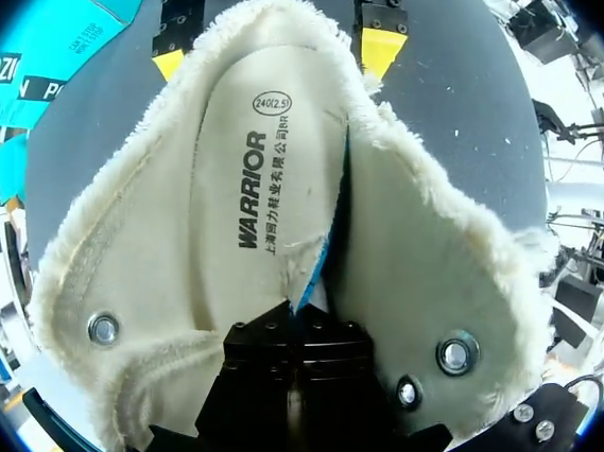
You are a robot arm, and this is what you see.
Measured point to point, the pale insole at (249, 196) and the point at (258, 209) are 6 millimetres apart.
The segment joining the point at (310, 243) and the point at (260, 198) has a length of 26 millimetres.
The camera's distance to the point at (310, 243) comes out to 88 millimetres.
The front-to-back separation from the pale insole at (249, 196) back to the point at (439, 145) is 22 millimetres.
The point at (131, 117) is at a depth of 114 millimetres.
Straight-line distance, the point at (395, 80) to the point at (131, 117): 180 millimetres.
